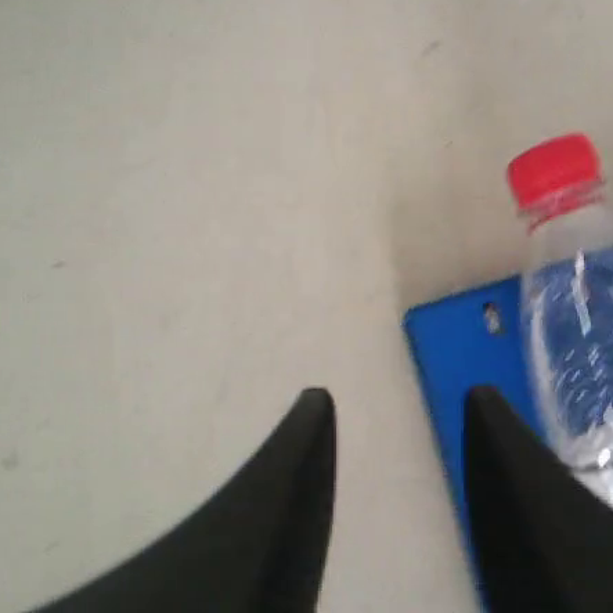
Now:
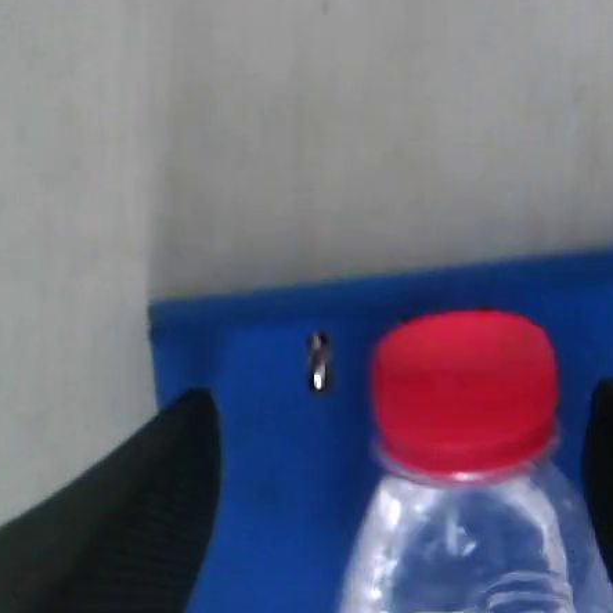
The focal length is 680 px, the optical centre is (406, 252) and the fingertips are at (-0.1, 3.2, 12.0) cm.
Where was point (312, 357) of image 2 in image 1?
[486, 317]
